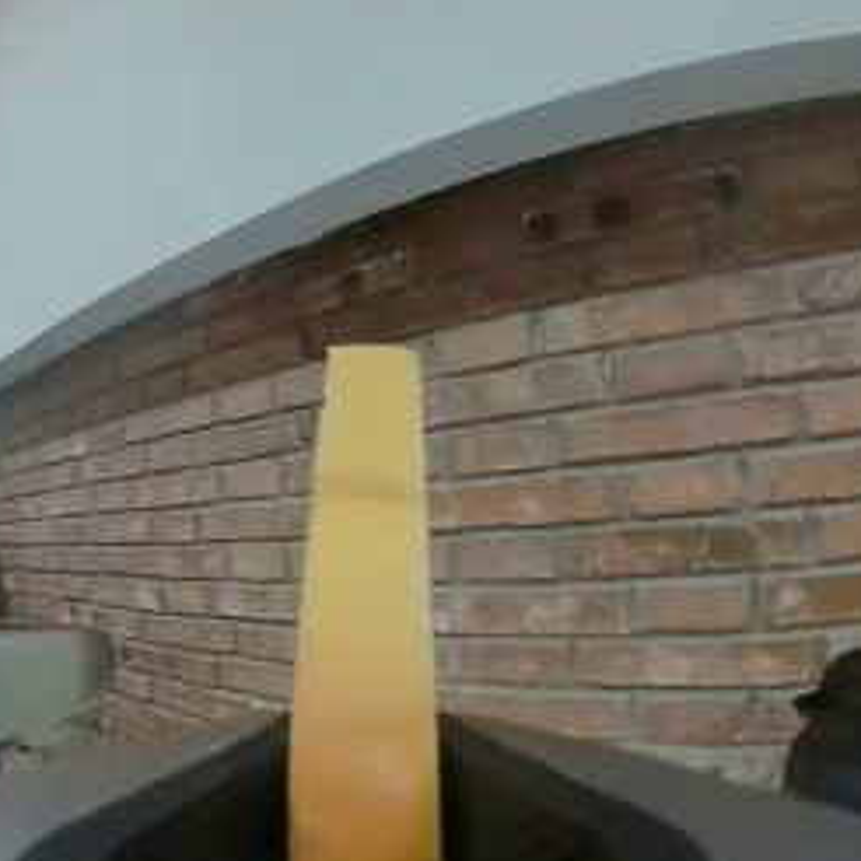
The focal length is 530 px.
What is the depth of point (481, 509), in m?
0.564
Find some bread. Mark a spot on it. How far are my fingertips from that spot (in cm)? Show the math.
Where the fingertips would meet: pixel (359, 711), depth ~ 10.7 cm
Bread: pixel (362, 722), depth ~ 8.5 cm
Ahead = object depth - fingertip depth = 8.5 - 10.7 = -2.2 cm
Right of the fingertips ~ 0.2 cm
Down from the fingertips ~ -0.8 cm
Straight-line distance = sqrt(ahead**2 + right**2 + down**2) = sqrt((-2.2)**2 + 0.2**2 + (-0.8)**2) = 2.3 cm
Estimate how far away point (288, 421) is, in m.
0.688
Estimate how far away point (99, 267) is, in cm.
66.6
